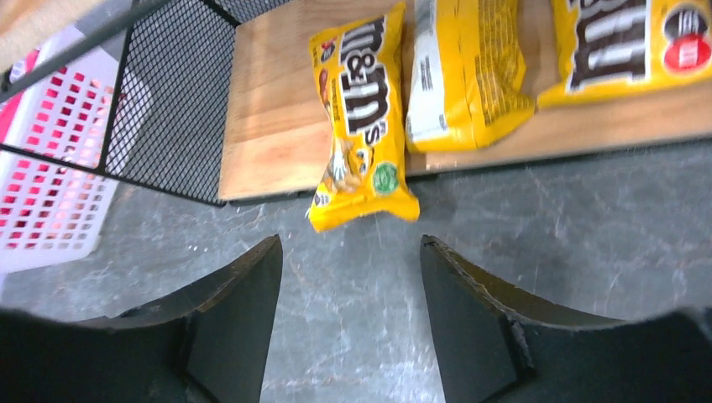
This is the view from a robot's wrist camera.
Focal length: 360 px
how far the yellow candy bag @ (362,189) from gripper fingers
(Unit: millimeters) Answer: About 47 millimeters.
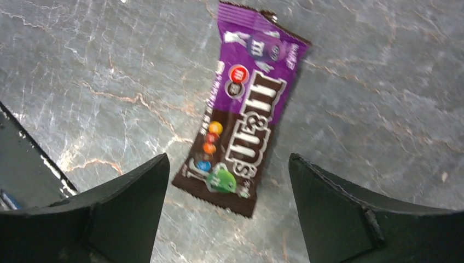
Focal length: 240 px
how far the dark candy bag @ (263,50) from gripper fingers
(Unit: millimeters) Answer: About 72 millimeters.
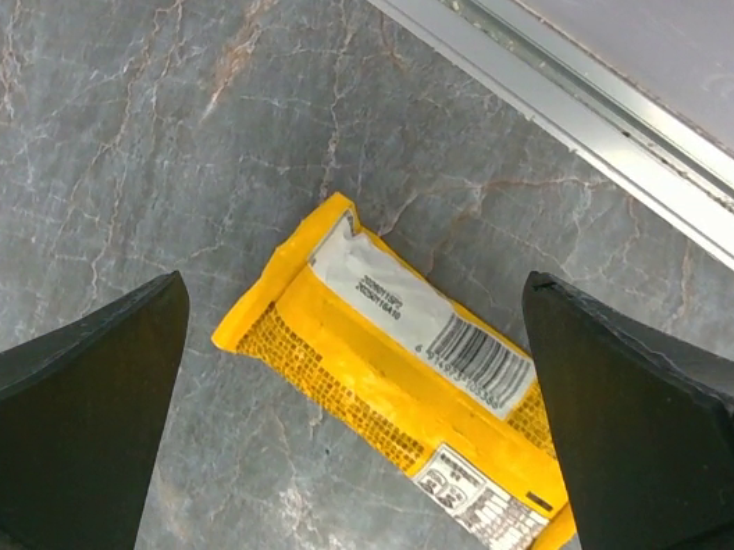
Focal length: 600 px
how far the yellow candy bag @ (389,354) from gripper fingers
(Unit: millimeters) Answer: About 44 millimeters.
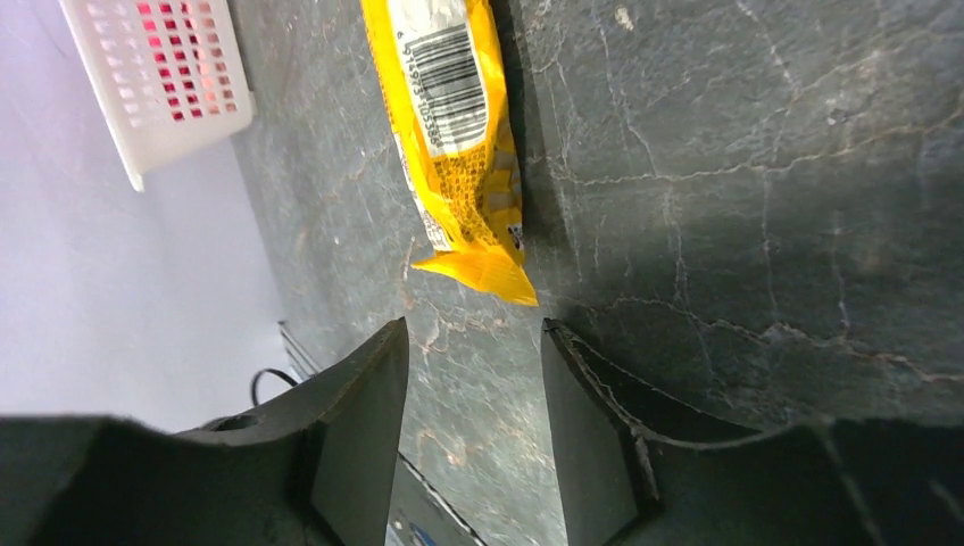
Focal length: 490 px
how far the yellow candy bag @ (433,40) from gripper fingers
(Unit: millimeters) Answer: About 81 millimeters.
